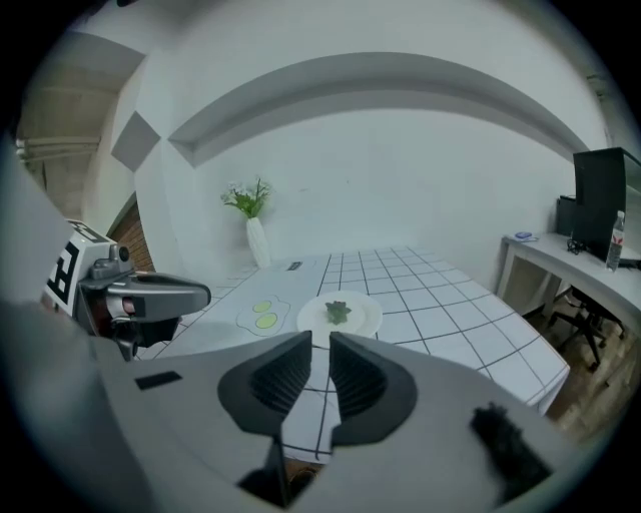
farther one between the point at column 261, row 355 and the point at column 252, row 292 ... the point at column 252, row 292
the point at column 376, row 326 range from camera ... 22.5 cm
distance from camera to the point at column 221, row 332 ... 25.9 cm
